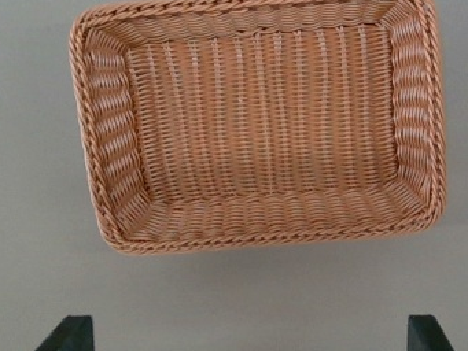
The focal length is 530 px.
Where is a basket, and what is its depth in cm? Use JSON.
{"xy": [251, 117], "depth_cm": 55.7}
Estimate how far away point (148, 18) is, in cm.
49.8
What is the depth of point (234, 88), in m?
0.552
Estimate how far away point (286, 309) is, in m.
0.598
